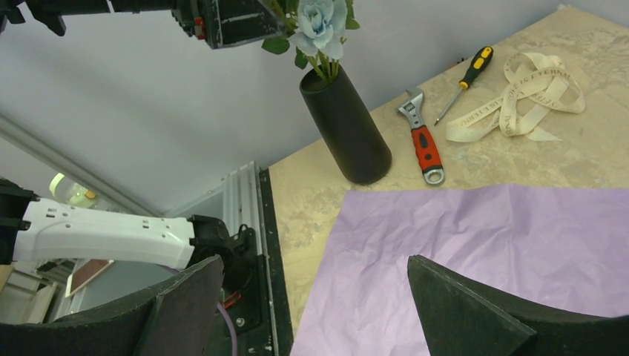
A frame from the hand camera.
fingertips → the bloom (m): 0.301
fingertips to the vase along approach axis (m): 0.338
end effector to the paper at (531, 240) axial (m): 0.166
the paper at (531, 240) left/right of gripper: right
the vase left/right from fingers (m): right 0.039
